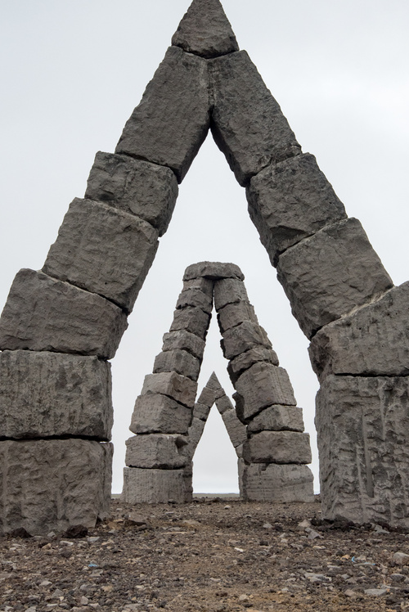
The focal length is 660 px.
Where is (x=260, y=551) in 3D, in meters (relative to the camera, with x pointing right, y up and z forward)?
(0.35, -1.51, 4.17)

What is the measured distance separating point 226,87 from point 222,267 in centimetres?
562

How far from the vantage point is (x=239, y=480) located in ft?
40.7

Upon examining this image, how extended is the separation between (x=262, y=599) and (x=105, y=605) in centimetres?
72

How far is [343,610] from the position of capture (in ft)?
9.68

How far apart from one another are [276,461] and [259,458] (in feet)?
0.88

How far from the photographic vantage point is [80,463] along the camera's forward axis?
501 centimetres

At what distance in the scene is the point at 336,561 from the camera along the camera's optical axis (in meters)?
3.77

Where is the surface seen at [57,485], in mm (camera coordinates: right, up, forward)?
(-1074, -1309, 4963)

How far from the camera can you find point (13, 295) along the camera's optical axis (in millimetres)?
5252

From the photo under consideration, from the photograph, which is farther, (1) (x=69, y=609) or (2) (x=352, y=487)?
(2) (x=352, y=487)

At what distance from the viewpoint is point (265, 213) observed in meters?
5.52

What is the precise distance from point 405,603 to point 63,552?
2.11 meters

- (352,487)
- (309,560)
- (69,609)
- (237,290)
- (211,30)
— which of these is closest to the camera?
(69,609)

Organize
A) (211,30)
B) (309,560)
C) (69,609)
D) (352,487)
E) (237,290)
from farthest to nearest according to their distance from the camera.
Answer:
1. (237,290)
2. (211,30)
3. (352,487)
4. (309,560)
5. (69,609)

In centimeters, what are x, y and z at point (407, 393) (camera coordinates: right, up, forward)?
(151, -65, 492)

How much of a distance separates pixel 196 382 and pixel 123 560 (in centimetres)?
682

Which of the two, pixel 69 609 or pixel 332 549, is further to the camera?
pixel 332 549

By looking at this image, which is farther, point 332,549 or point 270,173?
point 270,173

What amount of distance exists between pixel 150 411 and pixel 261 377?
5.95 ft

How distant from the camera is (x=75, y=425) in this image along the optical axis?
5.05m

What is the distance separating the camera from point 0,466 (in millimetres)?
4966

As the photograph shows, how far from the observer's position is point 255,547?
14.1ft
